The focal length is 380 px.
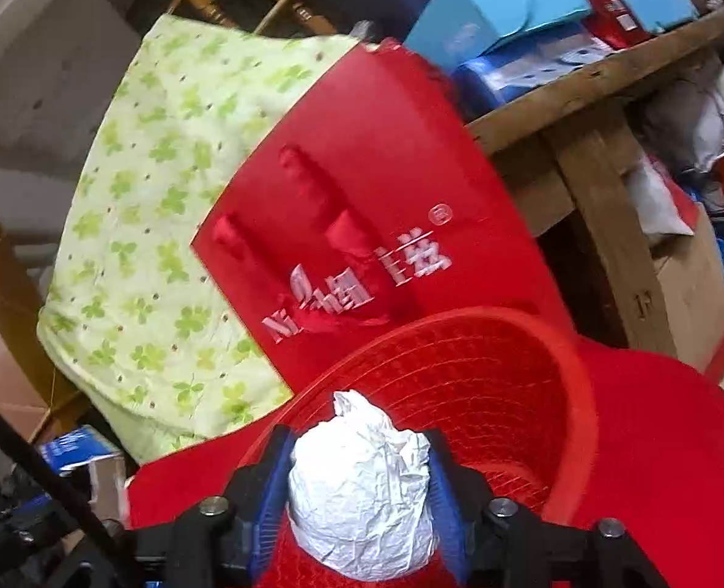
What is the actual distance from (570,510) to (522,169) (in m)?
0.393

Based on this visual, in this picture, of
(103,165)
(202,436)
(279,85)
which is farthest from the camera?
(103,165)

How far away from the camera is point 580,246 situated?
44.3 cm

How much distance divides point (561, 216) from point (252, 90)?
63.7 cm

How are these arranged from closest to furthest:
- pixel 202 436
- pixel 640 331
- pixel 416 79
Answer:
pixel 416 79, pixel 640 331, pixel 202 436

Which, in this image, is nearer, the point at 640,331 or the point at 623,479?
the point at 623,479

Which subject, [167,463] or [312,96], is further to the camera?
[167,463]

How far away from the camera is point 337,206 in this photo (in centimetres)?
29.2

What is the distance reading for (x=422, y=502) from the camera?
0.320 feet

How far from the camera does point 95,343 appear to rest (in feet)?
3.467

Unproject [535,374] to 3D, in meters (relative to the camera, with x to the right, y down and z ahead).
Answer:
(0.100, 0.044, 0.197)

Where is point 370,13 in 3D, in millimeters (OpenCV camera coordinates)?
(20, -512, 543)

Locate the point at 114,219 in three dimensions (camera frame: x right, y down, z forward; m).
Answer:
(-0.835, -0.277, 1.068)

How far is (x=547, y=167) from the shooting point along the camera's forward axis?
40.1cm

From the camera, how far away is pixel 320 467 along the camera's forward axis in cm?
9.5

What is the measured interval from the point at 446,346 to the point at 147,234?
113.5 centimetres

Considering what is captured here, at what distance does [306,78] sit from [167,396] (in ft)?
3.049

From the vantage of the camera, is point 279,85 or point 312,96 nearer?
point 312,96

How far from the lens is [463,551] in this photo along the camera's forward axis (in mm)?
65

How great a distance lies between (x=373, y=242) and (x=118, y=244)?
1139mm

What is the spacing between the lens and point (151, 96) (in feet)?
3.443

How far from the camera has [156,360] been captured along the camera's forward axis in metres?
1.062

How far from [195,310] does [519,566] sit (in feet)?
3.850
